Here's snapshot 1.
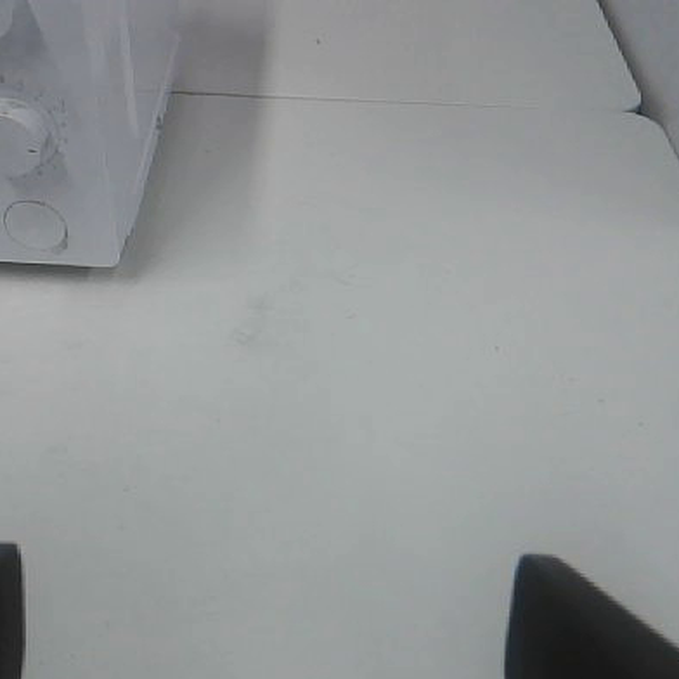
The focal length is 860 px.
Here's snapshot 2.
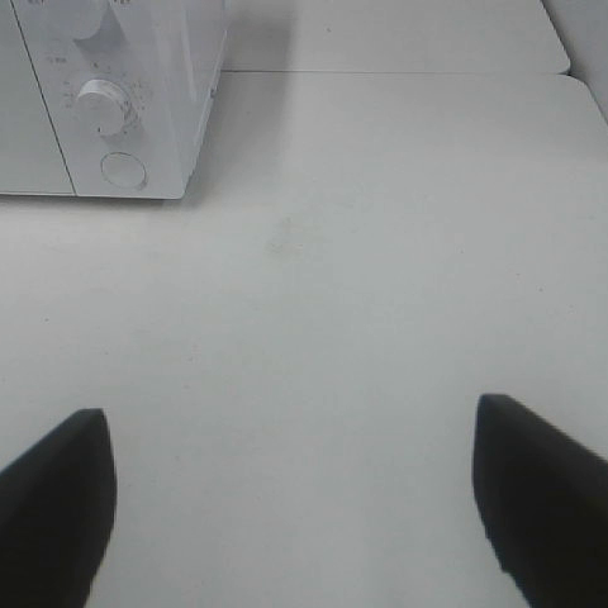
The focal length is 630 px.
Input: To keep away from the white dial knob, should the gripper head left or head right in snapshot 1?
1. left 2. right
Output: 2.
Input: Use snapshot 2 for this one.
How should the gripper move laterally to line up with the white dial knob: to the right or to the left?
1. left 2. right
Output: 1.
